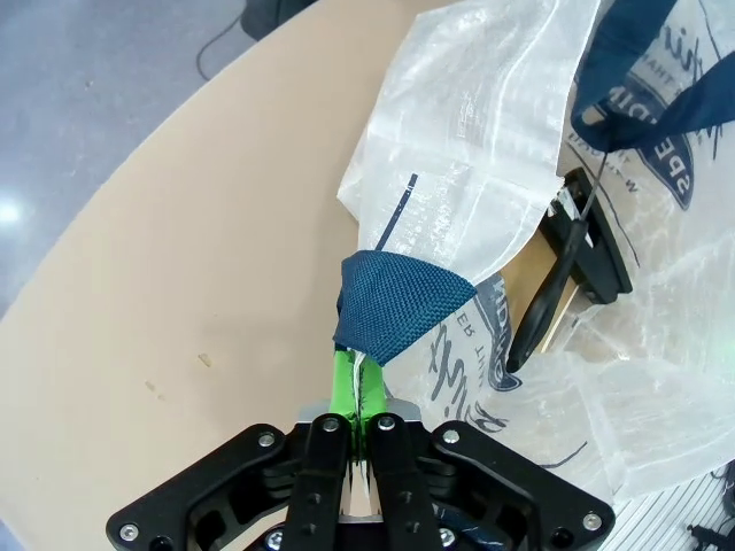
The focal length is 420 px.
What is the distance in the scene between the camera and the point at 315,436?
0.102 meters

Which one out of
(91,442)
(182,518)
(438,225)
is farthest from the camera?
(91,442)

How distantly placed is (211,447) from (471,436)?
292mm

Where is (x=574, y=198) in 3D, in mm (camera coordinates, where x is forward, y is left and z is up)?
(312, -172, 69)

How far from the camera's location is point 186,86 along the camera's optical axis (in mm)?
1266

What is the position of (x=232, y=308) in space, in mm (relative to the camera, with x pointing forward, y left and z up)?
(334, 112, -23)

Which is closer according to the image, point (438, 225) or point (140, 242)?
point (438, 225)

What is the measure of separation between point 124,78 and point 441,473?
1.687 meters

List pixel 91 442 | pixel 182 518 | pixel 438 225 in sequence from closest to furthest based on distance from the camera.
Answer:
pixel 182 518, pixel 438 225, pixel 91 442

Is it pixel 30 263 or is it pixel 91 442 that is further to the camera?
pixel 30 263

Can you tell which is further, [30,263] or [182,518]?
[30,263]

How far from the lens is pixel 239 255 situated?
0.338m

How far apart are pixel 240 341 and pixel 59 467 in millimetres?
250

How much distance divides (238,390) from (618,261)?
0.340 m

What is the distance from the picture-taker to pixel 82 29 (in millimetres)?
1243

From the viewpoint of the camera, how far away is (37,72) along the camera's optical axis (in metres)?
1.218

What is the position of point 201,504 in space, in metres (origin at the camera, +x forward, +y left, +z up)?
(0.080, 0.038, -0.051)

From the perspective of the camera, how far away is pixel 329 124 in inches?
13.93

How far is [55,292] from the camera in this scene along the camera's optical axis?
1.058ft

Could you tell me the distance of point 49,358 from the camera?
0.316 m

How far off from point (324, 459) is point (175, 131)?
1.160 ft

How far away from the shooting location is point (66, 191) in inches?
47.50
